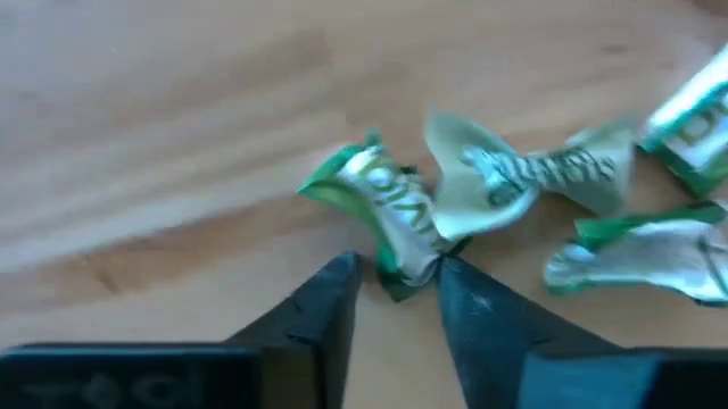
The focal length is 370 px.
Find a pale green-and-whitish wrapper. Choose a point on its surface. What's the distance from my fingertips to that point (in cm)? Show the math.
Where the fingertips would meet: at (401, 272), depth ≈ 11.0 cm
Pale green-and-whitish wrapper: at (360, 182), depth ≈ 8.8 cm
Ahead = object depth − fingertip depth = 8.8 − 11.0 = -2.2 cm
Right of the fingertips ≈ -1.2 cm
Down from the fingertips ≈ -2.5 cm
Distance = √(ahead² + right² + down²) = √((-2.2)² + (-1.2)² + (-2.5)²) = 3.5 cm
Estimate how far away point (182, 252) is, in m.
0.095
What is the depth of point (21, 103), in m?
0.092
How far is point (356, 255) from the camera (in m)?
0.100
